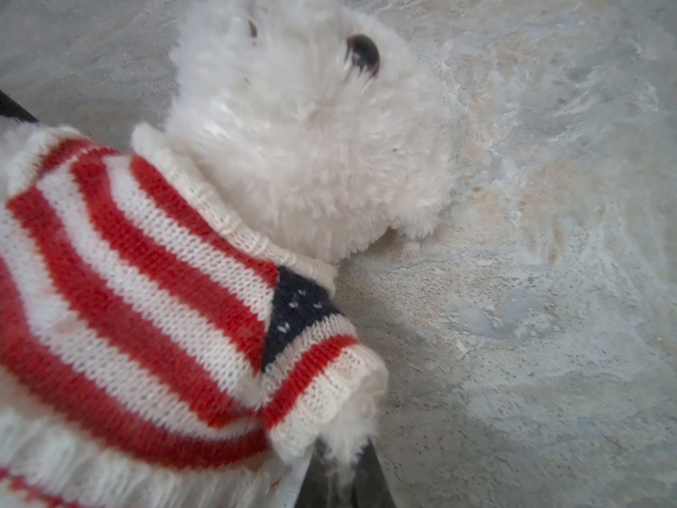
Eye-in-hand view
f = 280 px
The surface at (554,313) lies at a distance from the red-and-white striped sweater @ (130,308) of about 7 inches.
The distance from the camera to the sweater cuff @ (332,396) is 3 inches.
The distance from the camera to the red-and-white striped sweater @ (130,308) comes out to 3 inches.
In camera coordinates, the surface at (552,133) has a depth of 8 inches.
